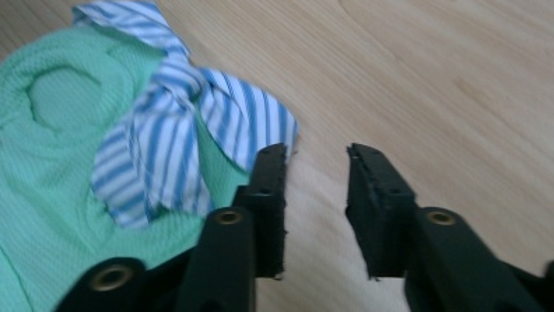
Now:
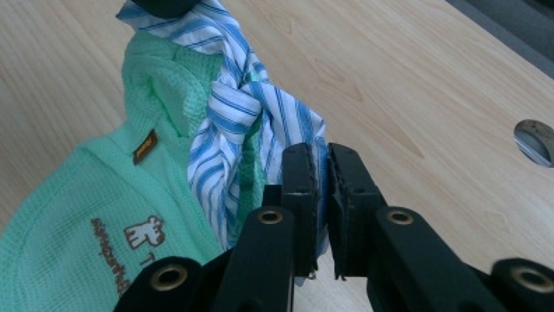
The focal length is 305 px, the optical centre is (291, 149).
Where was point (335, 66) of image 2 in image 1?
out of view
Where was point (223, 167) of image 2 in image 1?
moved
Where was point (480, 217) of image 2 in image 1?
[539, 56]
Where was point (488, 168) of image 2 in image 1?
out of view
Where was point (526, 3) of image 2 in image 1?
out of view
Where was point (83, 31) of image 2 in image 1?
out of view
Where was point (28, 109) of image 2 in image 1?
out of view
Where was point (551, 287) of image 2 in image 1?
on the gripper
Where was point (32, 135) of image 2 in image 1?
out of view
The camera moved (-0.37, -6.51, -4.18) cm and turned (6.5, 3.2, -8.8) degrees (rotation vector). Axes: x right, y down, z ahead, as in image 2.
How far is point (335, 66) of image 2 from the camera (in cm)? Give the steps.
In image 1: out of view, so can't triangulate
Depth by eye ≈ 28.7 cm
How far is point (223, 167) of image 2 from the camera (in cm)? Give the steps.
In image 1: it moved, so can't triangulate
Depth by eye ≈ 9.7 cm
